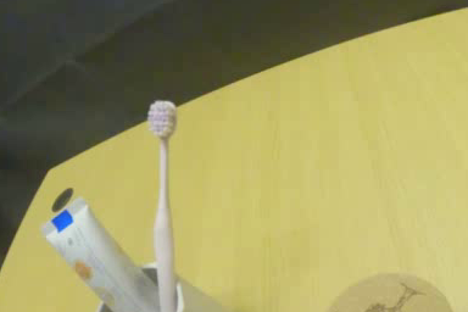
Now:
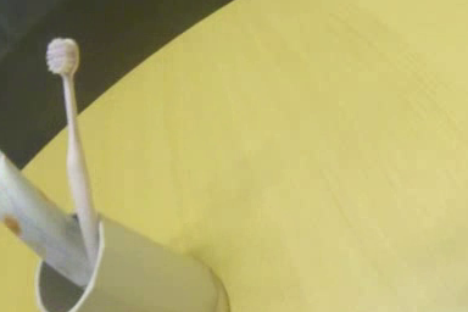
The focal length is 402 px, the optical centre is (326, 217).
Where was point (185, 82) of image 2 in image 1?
[380, 81]
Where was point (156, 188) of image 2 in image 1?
[345, 176]
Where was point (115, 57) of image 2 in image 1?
[299, 35]
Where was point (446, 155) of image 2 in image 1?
out of view
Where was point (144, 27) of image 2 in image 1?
[332, 17]
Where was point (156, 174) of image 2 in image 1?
[345, 163]
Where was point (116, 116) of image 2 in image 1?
[286, 95]
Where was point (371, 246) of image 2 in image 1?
out of view
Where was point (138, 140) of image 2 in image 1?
[319, 124]
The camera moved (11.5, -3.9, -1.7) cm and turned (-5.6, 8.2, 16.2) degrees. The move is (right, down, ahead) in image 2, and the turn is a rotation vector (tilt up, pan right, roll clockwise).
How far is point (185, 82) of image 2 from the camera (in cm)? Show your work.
Same point in image 1: (380, 81)
Lens distortion: too large to triangulate
Estimated depth ~ 45.0 cm
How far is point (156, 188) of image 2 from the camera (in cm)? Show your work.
Same point in image 1: (345, 176)
Lens distortion: too large to triangulate
Estimated depth ~ 36.7 cm
